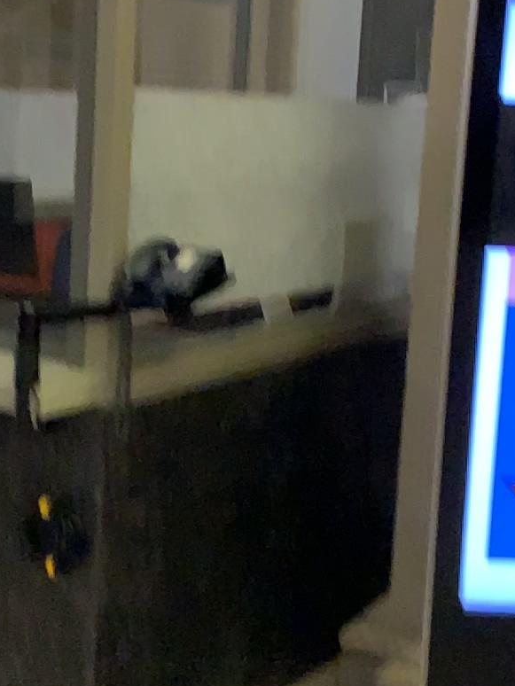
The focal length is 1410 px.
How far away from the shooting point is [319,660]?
3925 millimetres

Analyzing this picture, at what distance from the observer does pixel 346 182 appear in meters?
3.97

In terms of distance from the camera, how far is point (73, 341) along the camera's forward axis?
286 centimetres

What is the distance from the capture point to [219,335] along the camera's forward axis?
10.7 ft

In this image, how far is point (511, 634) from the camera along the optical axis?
2.68 meters

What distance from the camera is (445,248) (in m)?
2.64

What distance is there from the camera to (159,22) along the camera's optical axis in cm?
378

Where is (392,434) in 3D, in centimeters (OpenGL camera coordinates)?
(35, -24, -373)

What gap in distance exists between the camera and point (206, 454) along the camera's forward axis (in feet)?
10.9

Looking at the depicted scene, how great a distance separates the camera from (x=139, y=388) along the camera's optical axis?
2954 millimetres
